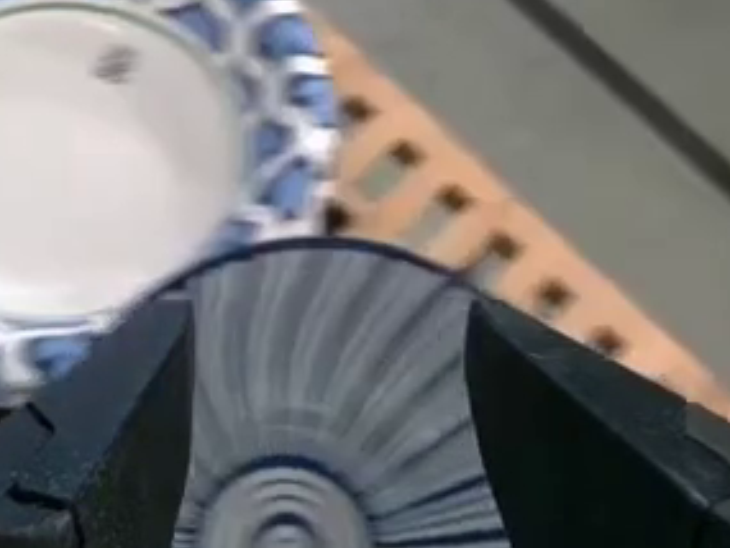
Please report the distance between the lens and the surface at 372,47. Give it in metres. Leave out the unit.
1.633
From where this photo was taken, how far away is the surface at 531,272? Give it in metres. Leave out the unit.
0.337
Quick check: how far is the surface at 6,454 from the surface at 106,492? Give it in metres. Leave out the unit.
0.009
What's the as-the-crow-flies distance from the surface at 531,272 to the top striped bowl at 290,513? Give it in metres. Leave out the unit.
0.175
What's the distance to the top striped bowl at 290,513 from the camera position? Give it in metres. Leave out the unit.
0.192
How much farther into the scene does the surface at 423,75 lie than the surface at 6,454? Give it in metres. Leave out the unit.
1.574
